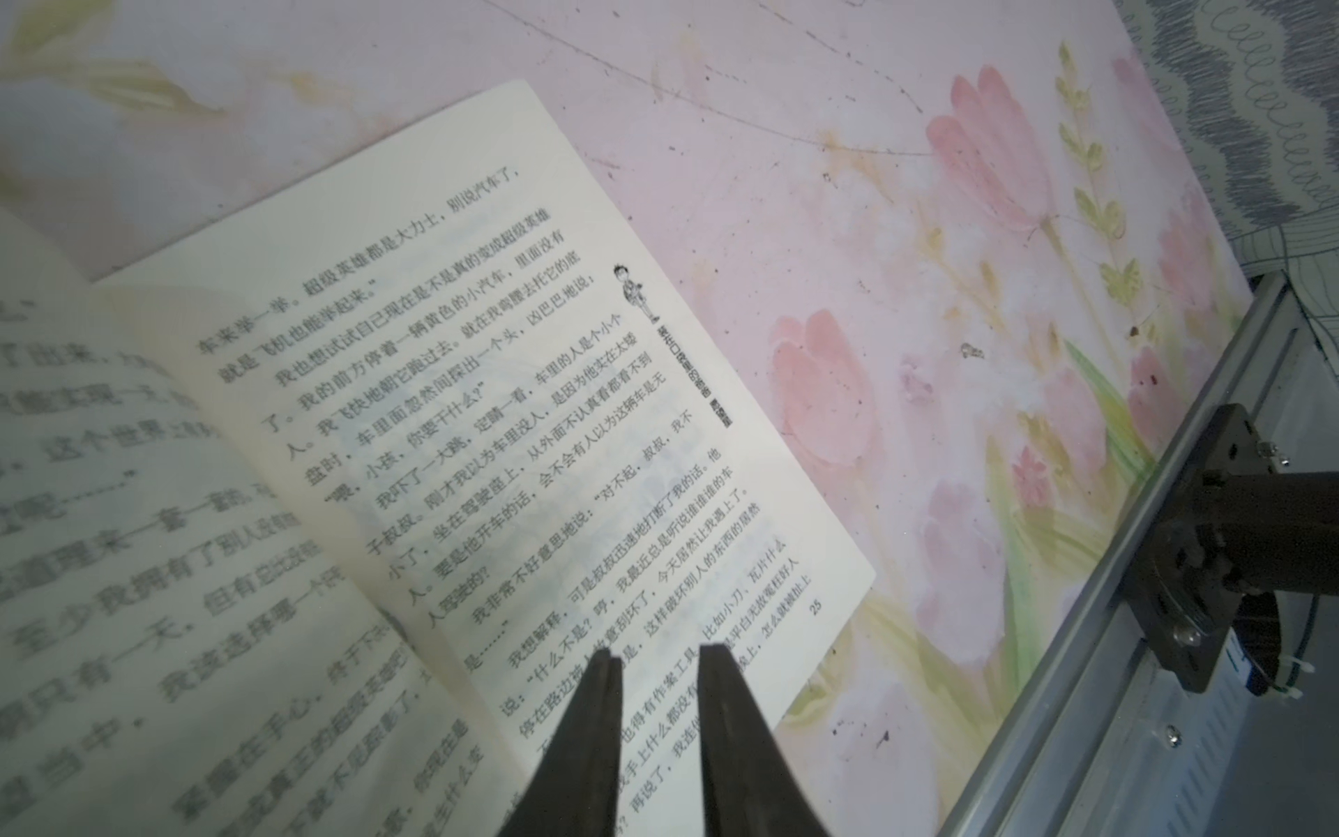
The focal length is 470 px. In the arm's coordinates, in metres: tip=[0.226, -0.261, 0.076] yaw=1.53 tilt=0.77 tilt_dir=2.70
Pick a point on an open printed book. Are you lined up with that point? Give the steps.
Open printed book: pixel (507, 364)
Spot straight below the gripper: (605, 628)
Offset right in the picture ≈ -0.033 m
Offset up in the picture ≈ 0.072 m
Picture right, in the arm's axes = (cos(yaw), sin(yaw)) = (cos(1.53), sin(1.53)) = (0.041, 0.999)
Picture up, in the arm's axes = (-sin(yaw), cos(yaw)) = (-0.999, 0.041)
Move = offset right × picture right + offset up × picture up = -0.033 × (0.041, 0.999) + 0.072 × (-0.999, 0.041) = (-0.073, -0.030) m
New position = tip + move = (0.226, -0.261) + (-0.073, -0.030) = (0.153, -0.291) m
Length of the move = √((-0.073)² + (-0.030)²) = 0.079 m
Lined up (within 0.02 m)? 0.079 ≥ 0.02, so no
